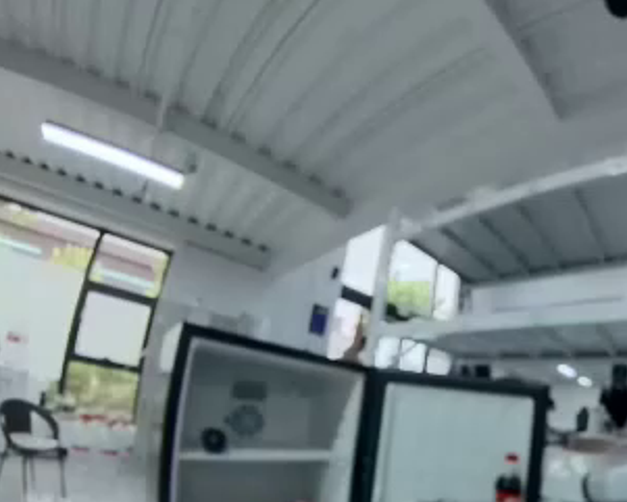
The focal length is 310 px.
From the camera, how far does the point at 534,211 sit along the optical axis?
3.028ft

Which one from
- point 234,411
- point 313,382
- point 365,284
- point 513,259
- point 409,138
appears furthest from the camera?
point 365,284

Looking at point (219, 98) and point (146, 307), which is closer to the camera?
point (219, 98)

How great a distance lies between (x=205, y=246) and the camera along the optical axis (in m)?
4.21

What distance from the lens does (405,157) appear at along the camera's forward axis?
234.1 cm

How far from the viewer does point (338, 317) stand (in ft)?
15.66

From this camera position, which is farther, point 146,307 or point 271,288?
point 271,288

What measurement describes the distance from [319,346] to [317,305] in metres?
0.61

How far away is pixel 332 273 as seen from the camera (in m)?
4.97

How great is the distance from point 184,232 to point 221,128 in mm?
1884

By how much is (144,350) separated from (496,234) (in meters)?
3.81

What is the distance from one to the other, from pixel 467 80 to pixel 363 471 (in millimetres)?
1937

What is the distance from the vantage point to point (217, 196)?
11.626ft

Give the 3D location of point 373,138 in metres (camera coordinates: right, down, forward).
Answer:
(0.388, -0.808, 2.281)

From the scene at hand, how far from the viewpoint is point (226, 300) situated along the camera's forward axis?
4150mm

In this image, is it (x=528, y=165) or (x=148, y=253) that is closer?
(x=528, y=165)

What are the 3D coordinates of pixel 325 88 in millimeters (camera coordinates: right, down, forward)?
(31, -1011, 2025)

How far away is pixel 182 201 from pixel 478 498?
3.94m

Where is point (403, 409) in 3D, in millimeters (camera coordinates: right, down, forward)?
(177, 335, 594)

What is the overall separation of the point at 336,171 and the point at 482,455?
8.199 ft

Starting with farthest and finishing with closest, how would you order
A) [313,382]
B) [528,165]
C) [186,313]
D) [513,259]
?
1. [186,313]
2. [528,165]
3. [513,259]
4. [313,382]

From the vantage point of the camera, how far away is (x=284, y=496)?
0.64 metres

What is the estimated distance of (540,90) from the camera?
1.28 meters
